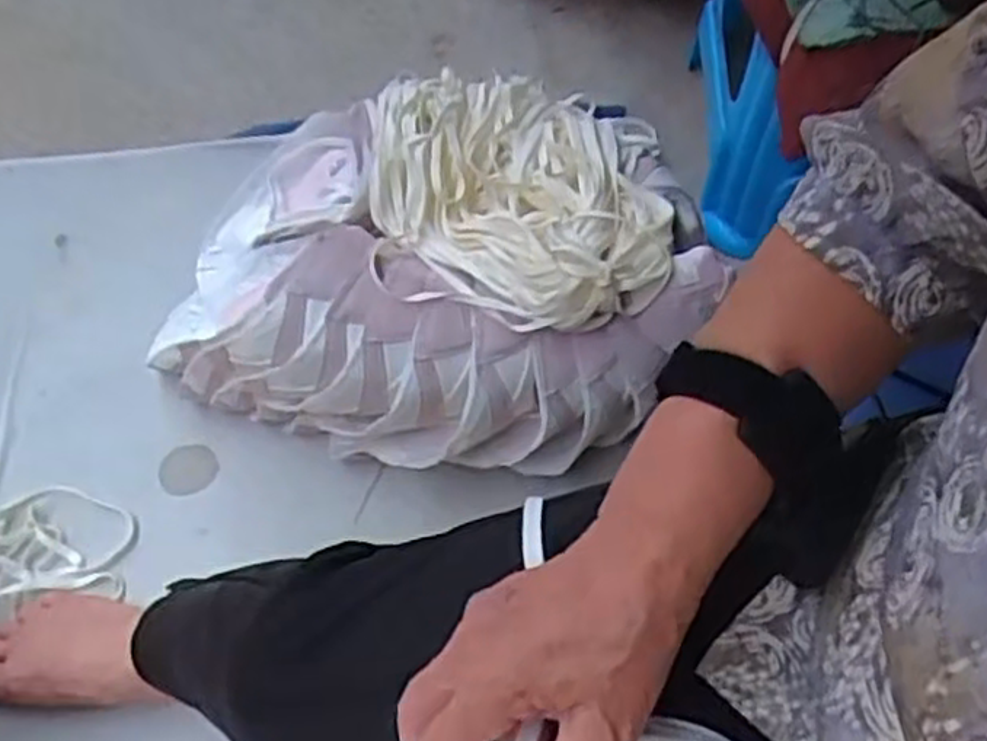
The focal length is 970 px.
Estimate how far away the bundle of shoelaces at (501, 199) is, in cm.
80.8
